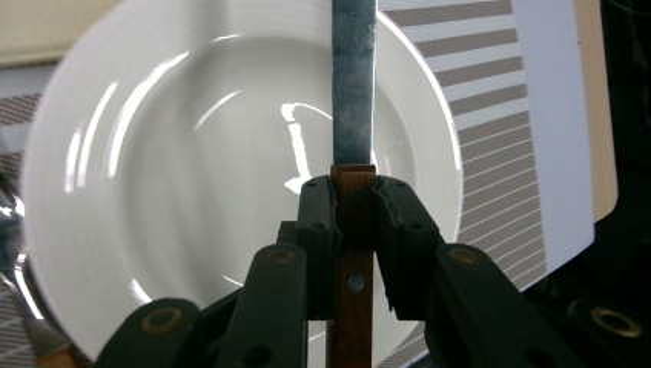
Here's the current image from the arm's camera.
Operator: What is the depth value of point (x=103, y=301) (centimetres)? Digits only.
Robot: 13.0
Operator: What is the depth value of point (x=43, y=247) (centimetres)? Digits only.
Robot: 11.9
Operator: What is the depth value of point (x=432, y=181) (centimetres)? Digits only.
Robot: 20.3
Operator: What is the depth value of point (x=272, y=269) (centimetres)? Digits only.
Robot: 6.4
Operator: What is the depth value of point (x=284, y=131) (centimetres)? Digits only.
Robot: 18.4
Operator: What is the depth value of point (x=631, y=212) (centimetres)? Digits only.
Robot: 82.3
